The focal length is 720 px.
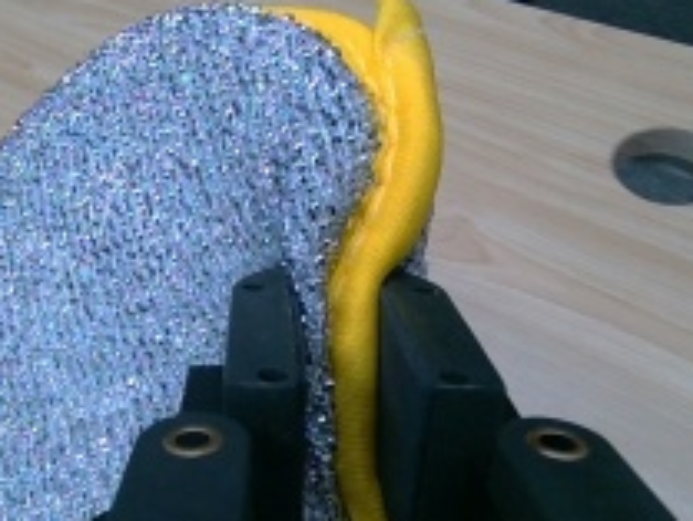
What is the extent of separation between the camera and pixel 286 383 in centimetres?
7.4

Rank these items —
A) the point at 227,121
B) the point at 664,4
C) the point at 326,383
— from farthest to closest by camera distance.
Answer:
1. the point at 664,4
2. the point at 227,121
3. the point at 326,383

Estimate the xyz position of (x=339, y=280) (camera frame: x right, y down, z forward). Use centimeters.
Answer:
(-0.1, 0.3, 10.2)

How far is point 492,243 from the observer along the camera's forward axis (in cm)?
33.4

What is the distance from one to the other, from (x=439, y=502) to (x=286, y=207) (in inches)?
1.91

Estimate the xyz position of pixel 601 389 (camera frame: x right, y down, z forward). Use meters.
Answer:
(0.097, 0.050, 0.285)

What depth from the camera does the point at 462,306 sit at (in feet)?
1.03

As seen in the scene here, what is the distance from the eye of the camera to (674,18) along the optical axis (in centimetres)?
143.1

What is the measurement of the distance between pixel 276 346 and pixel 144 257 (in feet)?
0.16

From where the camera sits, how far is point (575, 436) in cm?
7.4

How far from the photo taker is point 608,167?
35.5cm

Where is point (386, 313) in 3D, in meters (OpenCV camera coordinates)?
(0.005, 0.007, 0.095)

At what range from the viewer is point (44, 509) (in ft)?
0.39

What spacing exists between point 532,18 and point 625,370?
0.748 feet

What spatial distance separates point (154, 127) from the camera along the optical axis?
12.9 centimetres

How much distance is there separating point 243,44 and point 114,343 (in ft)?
0.18

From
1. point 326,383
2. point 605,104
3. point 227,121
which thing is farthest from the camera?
point 605,104

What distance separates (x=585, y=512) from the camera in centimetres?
6.2

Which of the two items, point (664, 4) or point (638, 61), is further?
point (664, 4)

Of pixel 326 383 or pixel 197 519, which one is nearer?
pixel 197 519

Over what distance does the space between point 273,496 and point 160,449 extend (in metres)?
0.01

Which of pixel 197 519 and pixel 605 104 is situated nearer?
pixel 197 519
